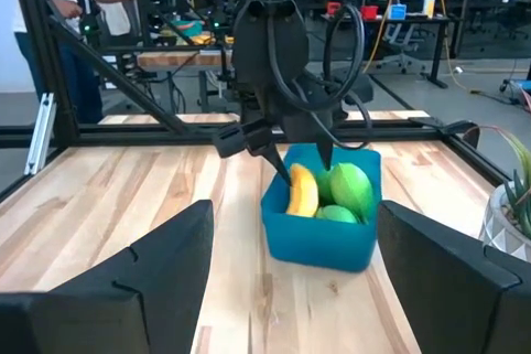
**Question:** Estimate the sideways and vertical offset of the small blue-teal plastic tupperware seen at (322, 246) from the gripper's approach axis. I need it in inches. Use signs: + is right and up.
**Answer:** [1.6, -6.3]

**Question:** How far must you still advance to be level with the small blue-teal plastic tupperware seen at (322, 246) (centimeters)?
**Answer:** 20.9

